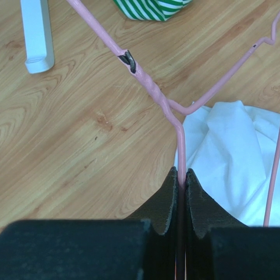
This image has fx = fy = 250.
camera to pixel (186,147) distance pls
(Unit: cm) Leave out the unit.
34.0

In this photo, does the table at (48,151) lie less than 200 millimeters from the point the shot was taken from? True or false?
False

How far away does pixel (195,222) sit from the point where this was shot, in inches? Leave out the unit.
2.8

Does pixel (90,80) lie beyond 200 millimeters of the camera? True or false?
True

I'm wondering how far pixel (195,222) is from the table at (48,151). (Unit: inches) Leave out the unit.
13.8

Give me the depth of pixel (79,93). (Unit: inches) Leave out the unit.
15.2

